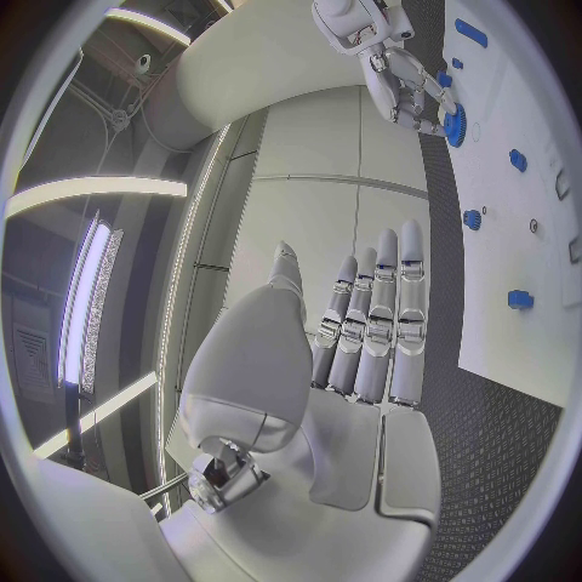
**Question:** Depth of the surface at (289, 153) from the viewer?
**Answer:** Depth: 1053 millimetres.

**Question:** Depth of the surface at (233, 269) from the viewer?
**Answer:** Estimated at 1137 millimetres.

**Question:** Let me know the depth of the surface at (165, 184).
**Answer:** About 1048 millimetres from the camera.

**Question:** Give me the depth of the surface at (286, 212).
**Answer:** About 1023 millimetres.

